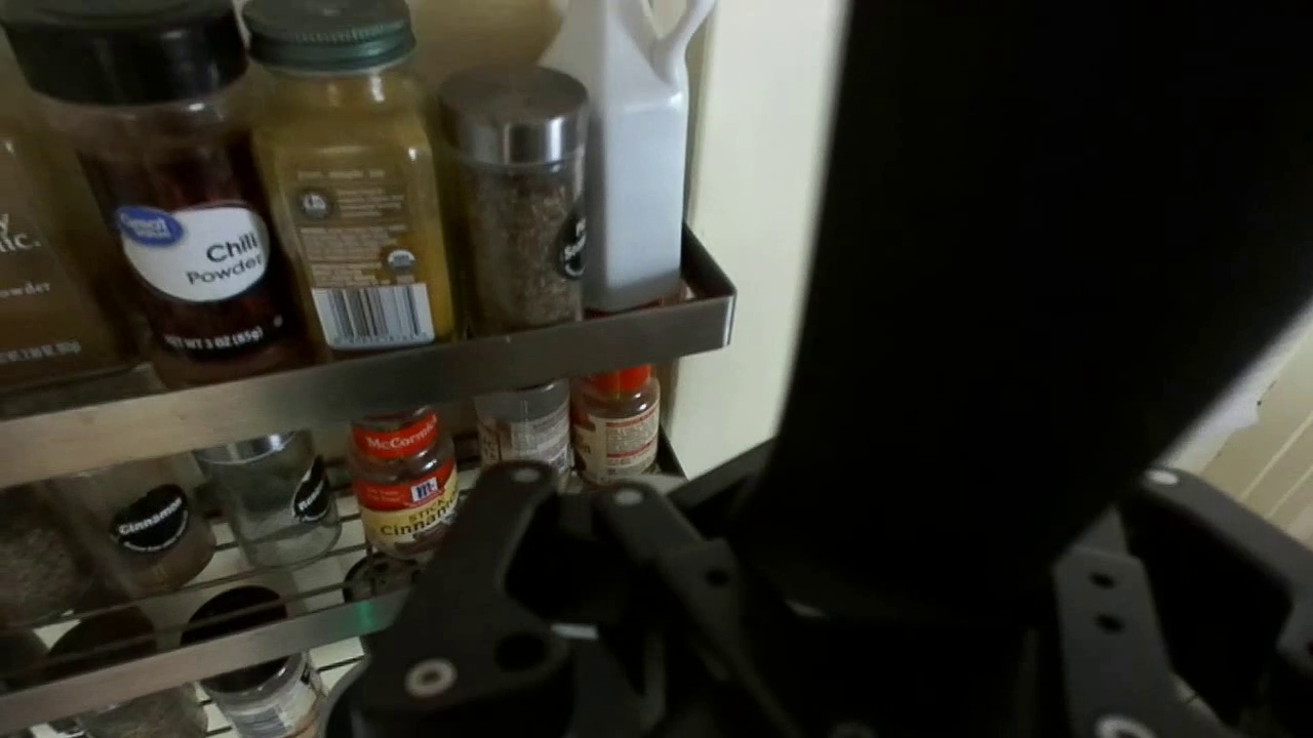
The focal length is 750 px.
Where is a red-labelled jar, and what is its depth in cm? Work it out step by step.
Location: (405, 492)
Edges: (356, 497), (457, 476)
Size in pixels = √((457 − 356)² + (497 − 476)²) = 103 px
Real size ≈ 4.2 cm
Depth = focal length × real size / size in pixels = 750 × 4.2 / 103 = 30.6 cm
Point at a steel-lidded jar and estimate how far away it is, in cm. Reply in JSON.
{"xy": [512, 226], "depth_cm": 23.2}
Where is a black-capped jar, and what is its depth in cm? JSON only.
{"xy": [195, 236], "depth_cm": 20.7}
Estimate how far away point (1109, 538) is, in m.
0.11
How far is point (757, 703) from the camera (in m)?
0.07
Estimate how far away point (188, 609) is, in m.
0.32
